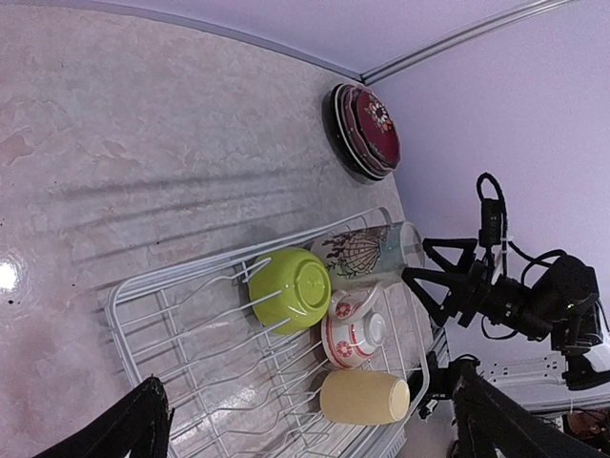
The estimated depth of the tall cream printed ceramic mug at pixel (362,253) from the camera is 422 millimetres.
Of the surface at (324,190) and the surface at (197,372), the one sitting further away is the surface at (324,190).
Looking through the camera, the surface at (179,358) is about 320 millimetres away.
